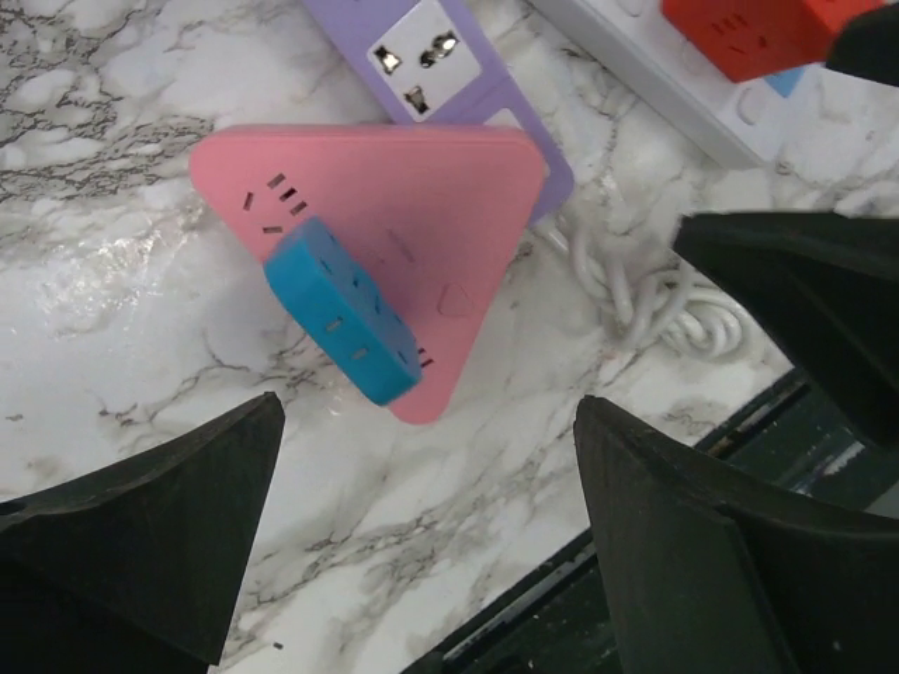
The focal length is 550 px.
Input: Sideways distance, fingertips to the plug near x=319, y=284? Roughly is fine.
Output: 34 millimeters to the left
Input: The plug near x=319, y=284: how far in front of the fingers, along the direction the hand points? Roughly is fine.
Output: Approx. 39 millimeters
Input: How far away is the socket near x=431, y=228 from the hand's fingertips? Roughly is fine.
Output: Approx. 92 millimeters
